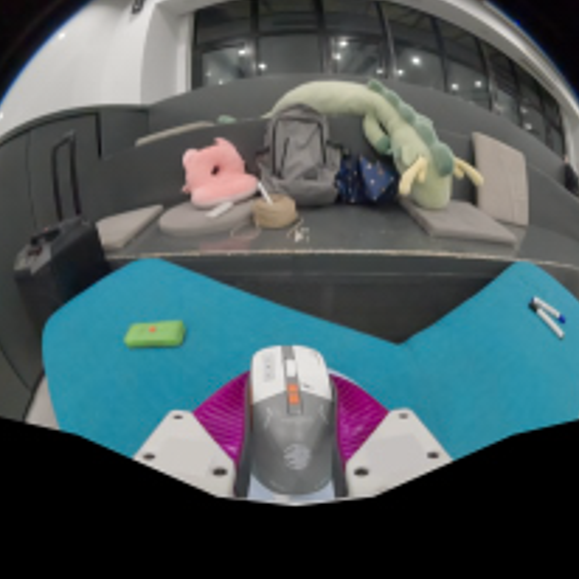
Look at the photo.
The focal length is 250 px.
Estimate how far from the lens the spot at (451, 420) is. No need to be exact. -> Approximately 22 cm.
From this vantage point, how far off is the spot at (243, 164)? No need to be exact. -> About 101 cm from the camera.
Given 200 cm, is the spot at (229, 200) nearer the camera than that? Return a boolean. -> true
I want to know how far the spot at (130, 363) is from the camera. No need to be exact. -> Close to 32 cm.
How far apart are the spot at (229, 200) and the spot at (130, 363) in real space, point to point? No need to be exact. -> ~73 cm
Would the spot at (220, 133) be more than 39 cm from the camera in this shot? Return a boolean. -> true
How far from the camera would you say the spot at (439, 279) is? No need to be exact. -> About 62 cm.
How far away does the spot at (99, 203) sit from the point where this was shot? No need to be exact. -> 108 cm.
